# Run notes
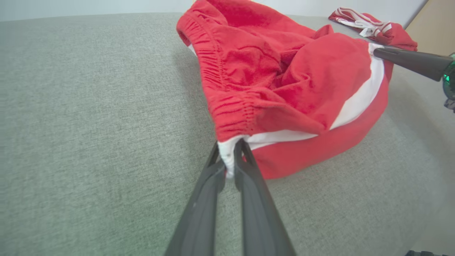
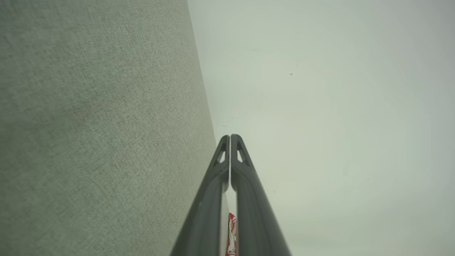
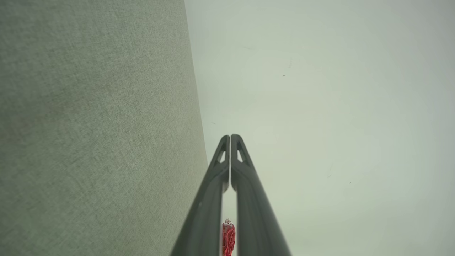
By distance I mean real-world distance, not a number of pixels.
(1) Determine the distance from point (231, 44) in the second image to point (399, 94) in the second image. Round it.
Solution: roughly 0.41 m
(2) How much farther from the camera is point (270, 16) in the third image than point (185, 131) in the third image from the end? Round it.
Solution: 0.26 m
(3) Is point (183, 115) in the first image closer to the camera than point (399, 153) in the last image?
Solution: yes
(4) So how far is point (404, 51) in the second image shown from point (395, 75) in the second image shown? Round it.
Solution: roughly 0.05 m
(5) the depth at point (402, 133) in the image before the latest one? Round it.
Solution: roughly 0.42 m
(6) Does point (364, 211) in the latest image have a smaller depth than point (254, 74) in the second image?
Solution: no
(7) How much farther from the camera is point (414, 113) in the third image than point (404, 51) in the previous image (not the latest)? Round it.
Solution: 0.05 m
